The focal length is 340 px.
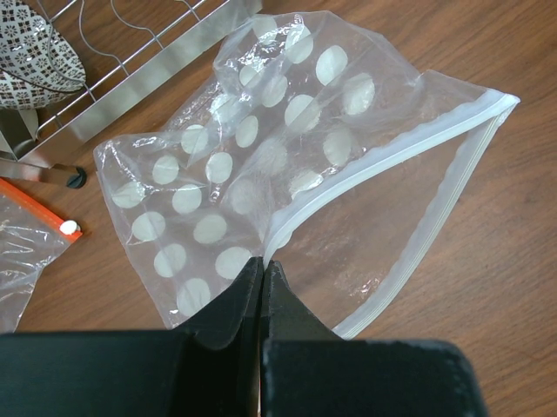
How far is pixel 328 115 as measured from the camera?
0.256 metres

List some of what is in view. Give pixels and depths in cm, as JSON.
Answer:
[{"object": "zip-top bag", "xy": [261, 148], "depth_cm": 28.6}]

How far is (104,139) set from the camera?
34.1 centimetres

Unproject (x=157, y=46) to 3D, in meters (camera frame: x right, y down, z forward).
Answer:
(-0.126, -0.163, 0.333)

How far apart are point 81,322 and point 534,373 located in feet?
1.385

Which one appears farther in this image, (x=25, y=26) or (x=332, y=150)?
(x=25, y=26)

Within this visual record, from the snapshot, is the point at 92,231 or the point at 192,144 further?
the point at 92,231

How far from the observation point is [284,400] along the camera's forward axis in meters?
0.032

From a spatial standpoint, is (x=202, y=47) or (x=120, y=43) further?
(x=120, y=43)

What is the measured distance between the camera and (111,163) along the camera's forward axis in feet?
0.995

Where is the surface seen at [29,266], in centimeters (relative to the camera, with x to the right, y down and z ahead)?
(-24.9, 5.4, 32.7)

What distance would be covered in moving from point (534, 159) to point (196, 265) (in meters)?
0.297

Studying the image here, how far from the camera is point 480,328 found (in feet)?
0.946

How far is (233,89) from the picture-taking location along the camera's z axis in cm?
29.7

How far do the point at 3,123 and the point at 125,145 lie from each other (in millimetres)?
95

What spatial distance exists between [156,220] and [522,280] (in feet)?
1.045

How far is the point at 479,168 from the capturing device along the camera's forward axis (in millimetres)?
290

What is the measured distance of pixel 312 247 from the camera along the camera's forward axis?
30.0 cm
